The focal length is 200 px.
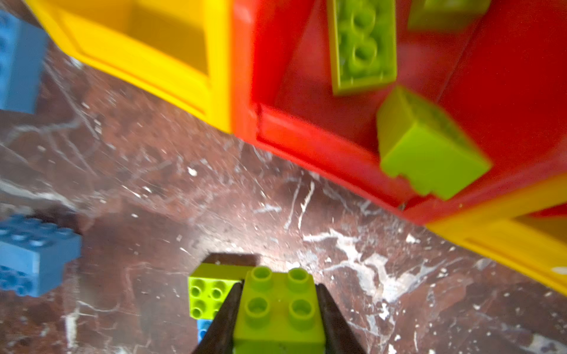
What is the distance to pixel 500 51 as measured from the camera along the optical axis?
95 millimetres

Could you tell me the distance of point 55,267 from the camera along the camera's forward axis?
0.164m

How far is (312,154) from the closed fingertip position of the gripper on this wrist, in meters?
0.068

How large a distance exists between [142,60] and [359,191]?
138 millimetres

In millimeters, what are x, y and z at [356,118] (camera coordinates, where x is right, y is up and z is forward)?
(54, 38, 134)

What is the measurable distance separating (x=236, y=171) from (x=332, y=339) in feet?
0.382

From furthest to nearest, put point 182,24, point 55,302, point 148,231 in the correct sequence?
point 55,302
point 148,231
point 182,24

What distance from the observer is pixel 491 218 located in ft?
0.292

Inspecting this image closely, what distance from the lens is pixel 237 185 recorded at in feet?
0.511

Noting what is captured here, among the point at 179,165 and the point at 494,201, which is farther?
the point at 179,165

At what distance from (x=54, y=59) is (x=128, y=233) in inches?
5.69

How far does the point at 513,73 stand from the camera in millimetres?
83

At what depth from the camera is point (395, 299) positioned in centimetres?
15.3

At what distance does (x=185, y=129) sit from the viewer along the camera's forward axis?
0.508 ft

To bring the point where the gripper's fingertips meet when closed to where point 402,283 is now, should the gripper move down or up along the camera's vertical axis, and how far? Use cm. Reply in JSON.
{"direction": "down", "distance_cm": 2.4}

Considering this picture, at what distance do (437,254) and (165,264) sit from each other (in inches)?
8.51

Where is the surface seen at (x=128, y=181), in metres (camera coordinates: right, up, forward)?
(-0.123, -0.002, 0.166)

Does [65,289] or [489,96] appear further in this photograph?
[65,289]

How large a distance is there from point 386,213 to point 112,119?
0.733 ft

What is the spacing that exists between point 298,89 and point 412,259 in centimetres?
14.2

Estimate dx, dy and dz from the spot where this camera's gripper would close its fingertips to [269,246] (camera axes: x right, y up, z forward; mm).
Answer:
(-4, 0, 65)

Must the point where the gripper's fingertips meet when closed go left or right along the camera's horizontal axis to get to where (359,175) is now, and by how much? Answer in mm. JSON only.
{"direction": "right", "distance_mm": 46}

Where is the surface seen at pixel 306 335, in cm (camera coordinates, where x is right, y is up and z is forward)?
(1.0, -5.0, 6.7)

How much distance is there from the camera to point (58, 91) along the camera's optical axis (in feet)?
0.536

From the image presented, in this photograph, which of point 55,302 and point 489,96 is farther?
point 55,302

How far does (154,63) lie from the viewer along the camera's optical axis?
10.7 cm

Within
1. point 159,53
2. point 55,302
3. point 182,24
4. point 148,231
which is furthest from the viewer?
point 55,302
